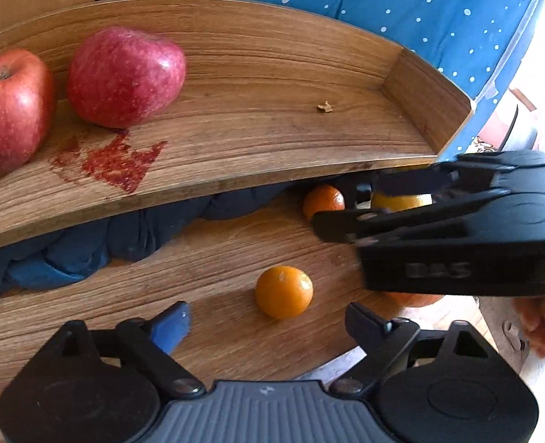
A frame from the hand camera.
The distance between the lens and point (84, 118) is 12.2 centimetres.
When point (256, 200) and point (164, 13) are compared by camera distance, the farther is point (256, 200).
Of point (439, 39) and point (318, 429), the one in front from the camera's view is point (318, 429).
The range from the camera to point (205, 348) is 15.0 centimetres.
From the viewpoint of this photo, point (475, 62) is 23.0 centimetres away.
The straight-line distance between point (439, 39) and point (475, 62) is 6.1 centimetres.
